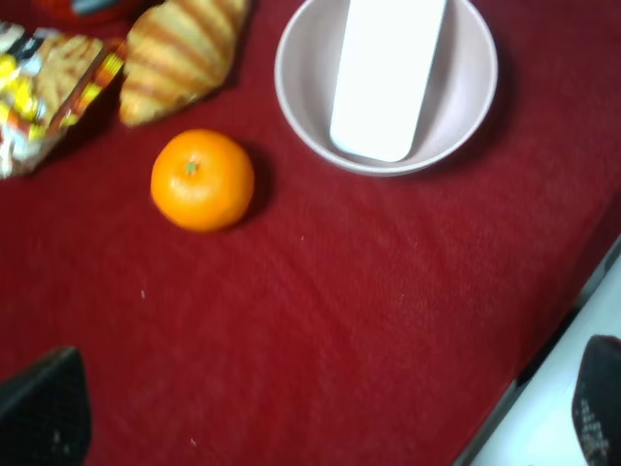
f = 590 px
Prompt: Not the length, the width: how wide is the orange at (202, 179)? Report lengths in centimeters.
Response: Approx. 7.4 cm.

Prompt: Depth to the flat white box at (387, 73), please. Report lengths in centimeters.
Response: Approx. 41.8 cm.

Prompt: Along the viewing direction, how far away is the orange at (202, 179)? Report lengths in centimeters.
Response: Approx. 41.8 cm.

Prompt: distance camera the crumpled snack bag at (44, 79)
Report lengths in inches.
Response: Approx. 18.1 in.

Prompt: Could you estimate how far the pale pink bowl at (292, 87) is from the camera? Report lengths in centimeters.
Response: Approx. 42.9 cm.

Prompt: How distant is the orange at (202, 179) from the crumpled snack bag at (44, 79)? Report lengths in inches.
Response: Approx. 6.2 in.

